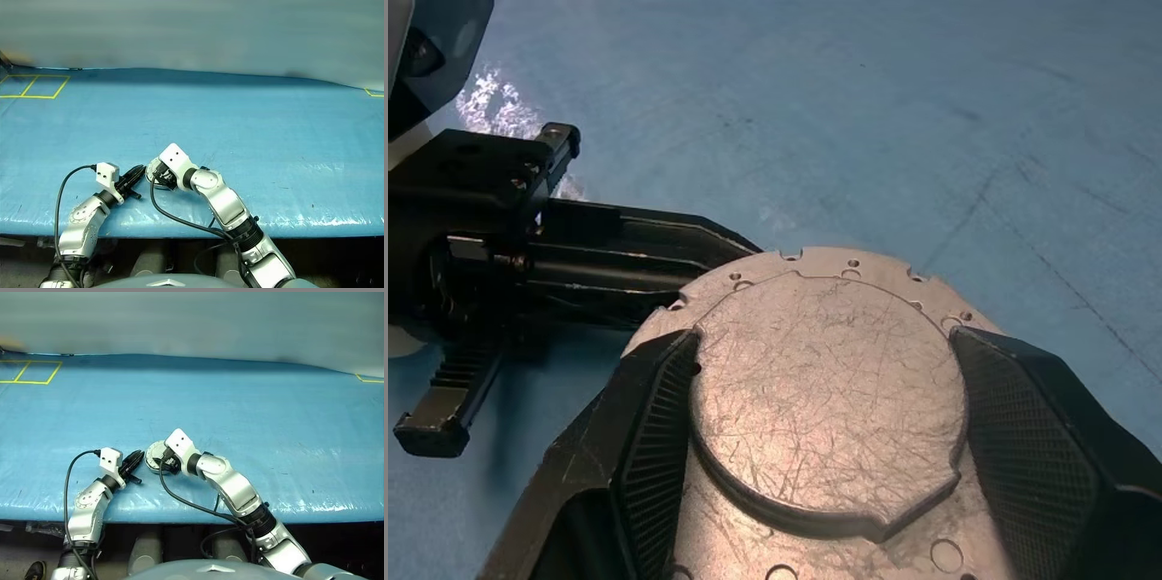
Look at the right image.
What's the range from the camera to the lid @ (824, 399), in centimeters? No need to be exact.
9
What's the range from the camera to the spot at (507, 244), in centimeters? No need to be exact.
12
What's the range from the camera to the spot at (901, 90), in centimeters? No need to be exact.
25
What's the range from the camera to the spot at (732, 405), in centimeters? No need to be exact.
9
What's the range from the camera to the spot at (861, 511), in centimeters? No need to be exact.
8
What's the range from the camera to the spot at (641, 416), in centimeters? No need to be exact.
7
